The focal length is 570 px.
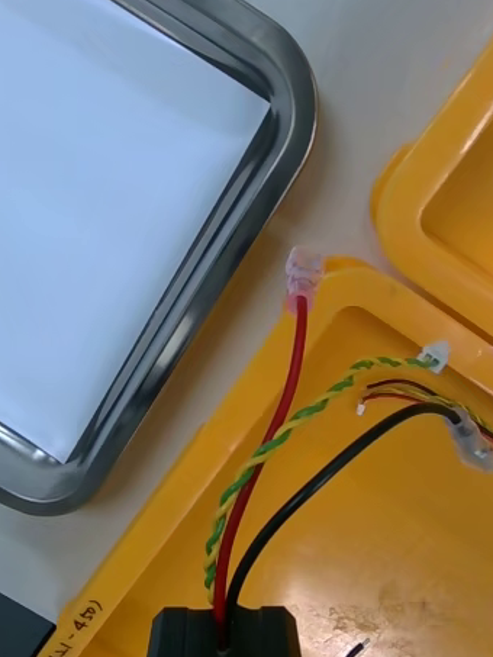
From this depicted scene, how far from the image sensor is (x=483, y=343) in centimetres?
21.2

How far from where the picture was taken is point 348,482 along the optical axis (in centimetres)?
30.5

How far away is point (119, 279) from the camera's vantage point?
0.914 feet

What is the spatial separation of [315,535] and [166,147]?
0.22 metres

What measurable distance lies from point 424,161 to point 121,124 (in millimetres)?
137

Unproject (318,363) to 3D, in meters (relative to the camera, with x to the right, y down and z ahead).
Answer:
(0.036, 0.017, 0.287)

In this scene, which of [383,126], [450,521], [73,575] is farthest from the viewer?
[73,575]

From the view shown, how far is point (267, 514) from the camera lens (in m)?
0.31

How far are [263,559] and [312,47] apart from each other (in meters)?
0.26

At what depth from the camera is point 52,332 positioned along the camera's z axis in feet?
0.95

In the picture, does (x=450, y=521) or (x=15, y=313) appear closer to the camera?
(x=15, y=313)

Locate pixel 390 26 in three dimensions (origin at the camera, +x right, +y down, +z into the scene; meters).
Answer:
(0.061, -0.127, 0.245)

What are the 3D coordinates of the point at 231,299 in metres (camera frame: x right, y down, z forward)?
(-0.008, -0.014, 0.282)

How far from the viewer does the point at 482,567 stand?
0.32m

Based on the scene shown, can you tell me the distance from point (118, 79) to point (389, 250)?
0.14 meters

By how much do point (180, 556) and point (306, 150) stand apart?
0.23 metres

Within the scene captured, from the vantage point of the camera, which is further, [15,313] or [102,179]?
[15,313]

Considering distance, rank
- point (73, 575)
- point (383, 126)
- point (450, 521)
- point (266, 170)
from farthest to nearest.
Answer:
point (73, 575), point (450, 521), point (383, 126), point (266, 170)

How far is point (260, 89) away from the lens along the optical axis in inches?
9.73

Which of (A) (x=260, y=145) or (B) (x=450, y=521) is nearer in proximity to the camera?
(A) (x=260, y=145)

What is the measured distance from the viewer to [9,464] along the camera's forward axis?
0.29 meters

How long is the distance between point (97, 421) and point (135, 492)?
0.05 meters

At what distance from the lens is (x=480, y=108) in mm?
189
